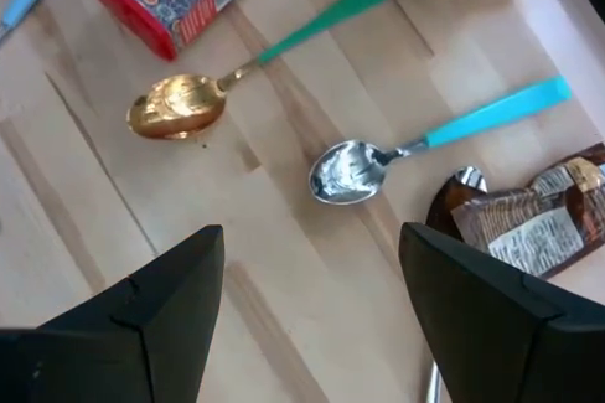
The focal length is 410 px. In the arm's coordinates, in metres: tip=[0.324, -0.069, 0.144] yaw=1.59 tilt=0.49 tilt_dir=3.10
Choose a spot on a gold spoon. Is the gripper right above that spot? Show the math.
Gold spoon: pixel (182, 104)
Where the gripper would land: (291, 235)
Error right in the image ≈ -0.067 m
Error up in the image ≈ 0.076 m
Image right, in the arm's axes = (cos(yaw), sin(yaw)) = (cos(1.59), sin(1.59)) = (-0.019, 1.000)
Image up, in the arm's axes = (-sin(yaw), cos(yaw)) = (-1.000, -0.019)
Move = error right × image right + error up × image up = -0.067 × (-0.019, 1.000) + 0.076 × (-1.000, -0.019) = (-0.075, -0.068) m
Goal = tip + move = (0.324, -0.069) + (-0.075, -0.068) = (0.249, -0.137) m
Length of the move = √((-0.075)² + (-0.068)²) = 0.101 m
Lined up (within 0.02 m)? 0.101 ≥ 0.02, so no
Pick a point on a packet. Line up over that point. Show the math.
Packet: pixel (541, 223)
Where the gripper would land: (291, 235)
Error right in the image ≈ 0.165 m
Error up in the image ≈ 0.008 m
Image right, in the arm's axes = (cos(yaw), sin(yaw)) = (cos(1.59), sin(1.59)) = (-0.019, 1.000)
Image up, in the arm's axes = (-sin(yaw), cos(yaw)) = (-1.000, -0.019)
Move = error right × image right + error up × image up = 0.165 × (-0.019, 1.000) + 0.008 × (-1.000, -0.019) = (-0.011, 0.165) m
Goal = tip + move = (0.324, -0.069) + (-0.011, 0.165) = (0.313, 0.096) m
Length of the move = √((-0.011)² + 0.165²) = 0.165 m
Lined up already (within 0.02 m)? 0.165 ≥ 0.02, so no
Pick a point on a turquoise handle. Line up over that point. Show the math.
Turquoise handle: pixel (547, 93)
Where the gripper would land: (291, 235)
Error right in the image ≈ 0.175 m
Error up in the image ≈ 0.097 m
Image right, in the arm's axes = (cos(yaw), sin(yaw)) = (cos(1.59), sin(1.59)) = (-0.019, 1.000)
Image up, in the arm's axes = (-sin(yaw), cos(yaw)) = (-1.000, -0.019)
Move = error right × image right + error up × image up = 0.175 × (-0.019, 1.000) + 0.097 × (-1.000, -0.019) = (-0.100, 0.173) m
Goal = tip + move = (0.324, -0.069) + (-0.100, 0.173) = (0.224, 0.104) m
Length of the move = √((-0.100)² + 0.173²) = 0.200 m
Lined up already (within 0.02 m)? 0.200 ≥ 0.02, so no
